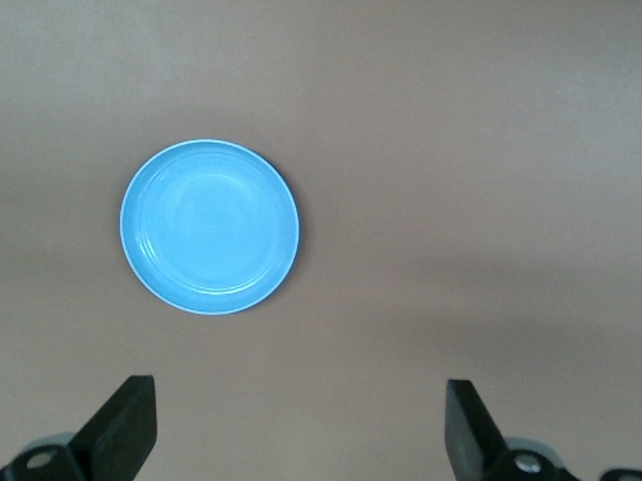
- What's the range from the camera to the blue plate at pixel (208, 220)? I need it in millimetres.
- 563 mm or so.
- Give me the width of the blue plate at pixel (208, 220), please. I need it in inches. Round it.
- Just about 8 in.
